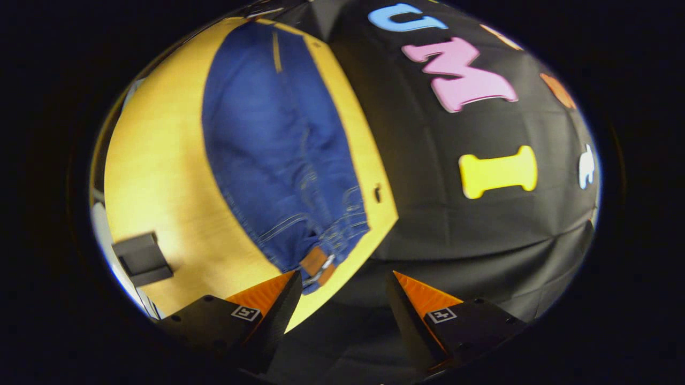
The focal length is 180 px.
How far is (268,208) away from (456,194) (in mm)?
583

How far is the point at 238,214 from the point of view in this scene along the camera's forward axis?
0.19 meters

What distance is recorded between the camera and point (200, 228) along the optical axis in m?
0.14

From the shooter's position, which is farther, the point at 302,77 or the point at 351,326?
the point at 351,326

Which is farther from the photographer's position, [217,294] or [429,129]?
[429,129]

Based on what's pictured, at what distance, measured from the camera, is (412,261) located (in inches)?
27.11

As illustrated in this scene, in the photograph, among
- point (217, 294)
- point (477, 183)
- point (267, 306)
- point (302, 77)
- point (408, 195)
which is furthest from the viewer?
point (408, 195)

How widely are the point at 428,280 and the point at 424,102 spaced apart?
0.78 m

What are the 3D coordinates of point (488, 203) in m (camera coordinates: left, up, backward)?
(-0.512, -0.029, -0.445)

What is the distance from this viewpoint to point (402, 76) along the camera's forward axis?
44.4 centimetres

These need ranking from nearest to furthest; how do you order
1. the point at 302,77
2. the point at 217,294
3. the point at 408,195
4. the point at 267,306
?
the point at 267,306
the point at 217,294
the point at 302,77
the point at 408,195

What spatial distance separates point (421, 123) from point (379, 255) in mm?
656

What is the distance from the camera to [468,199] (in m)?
0.49

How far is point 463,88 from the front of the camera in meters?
0.34

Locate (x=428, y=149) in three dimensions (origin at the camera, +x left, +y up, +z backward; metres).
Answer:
(-0.292, 0.182, -0.516)

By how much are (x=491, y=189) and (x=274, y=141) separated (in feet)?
2.11

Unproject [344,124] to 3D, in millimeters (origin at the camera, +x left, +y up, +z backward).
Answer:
(-4, 250, -479)

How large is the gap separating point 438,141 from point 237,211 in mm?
589

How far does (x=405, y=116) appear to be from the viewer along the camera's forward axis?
1.685 feet

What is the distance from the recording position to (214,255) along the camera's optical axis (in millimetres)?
149

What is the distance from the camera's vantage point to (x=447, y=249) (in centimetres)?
60.5

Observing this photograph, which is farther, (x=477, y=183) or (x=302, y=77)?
(x=477, y=183)

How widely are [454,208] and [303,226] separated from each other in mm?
552
